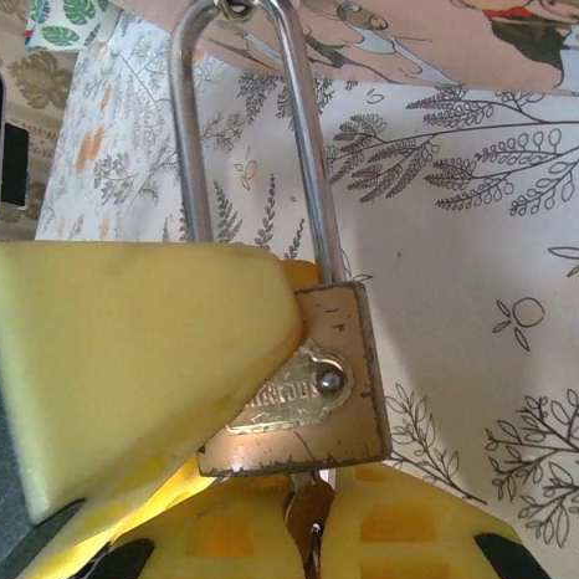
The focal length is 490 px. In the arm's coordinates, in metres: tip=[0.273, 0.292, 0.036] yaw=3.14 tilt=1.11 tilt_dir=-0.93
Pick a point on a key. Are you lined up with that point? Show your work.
Key: at (306, 515)
Where the gripper would land, going straight down: (390, 481)
Offset right in the picture ≈ 0.014 m (measured parallel to the ground, though from here the point appears left of the landing spot)
Offset up in the picture ≈ -0.004 m
Picture right, in the arm's axes = (cos(yaw), sin(yaw)) = (cos(3.14), sin(3.14)) = (-1.000, 0.002)
Picture up, in the arm's axes = (-sin(yaw), cos(yaw)) = (-0.002, -1.000)
Move = offset right × picture right + offset up × picture up = 0.014 × (-1.000, 0.002) + (-0.004) × (-0.002, -1.000) = (-0.014, 0.004) m
Target = tip + move = (0.273, 0.292) + (-0.014, 0.004) = (0.259, 0.296) m
Distance to move = √((-0.014)² + 0.004²) = 0.015 m
Lined up (within 0.02 m)? 0.015 < 0.02, so yes
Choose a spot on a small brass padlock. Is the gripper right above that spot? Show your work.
Small brass padlock: at (310, 379)
Where the gripper would land, going straight down: (390, 481)
Offset right in the picture ≈ 0.024 m (measured parallel to the ground, though from here the point appears left of the landing spot)
Offset up in the picture ≈ 0.014 m
Picture right, in the arm's axes = (cos(yaw), sin(yaw)) = (cos(3.14), sin(3.14)) = (-1.000, 0.002)
Picture up, in the arm's axes = (-sin(yaw), cos(yaw)) = (-0.002, -1.000)
Move = offset right × picture right + offset up × picture up = 0.024 × (-1.000, 0.002) + 0.014 × (-0.002, -1.000) = (-0.024, -0.014) m
Target = tip + move = (0.273, 0.292) + (-0.024, -0.014) = (0.249, 0.278) m
Distance to move = √((-0.024)² + (-0.014)²) = 0.028 m
Lined up (within 0.02 m)? 0.028 ≥ 0.02, so no
